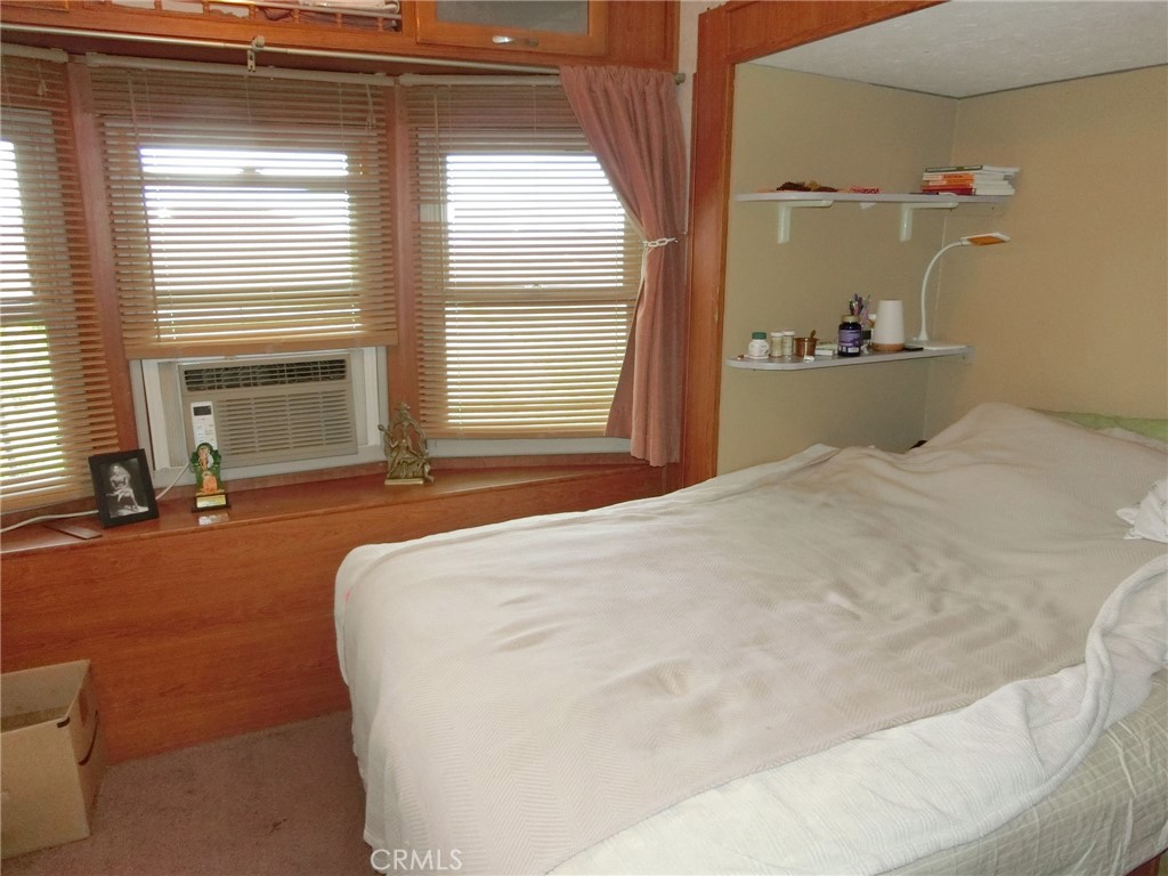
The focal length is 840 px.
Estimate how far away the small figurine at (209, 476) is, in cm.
232.0
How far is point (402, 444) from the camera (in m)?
2.496
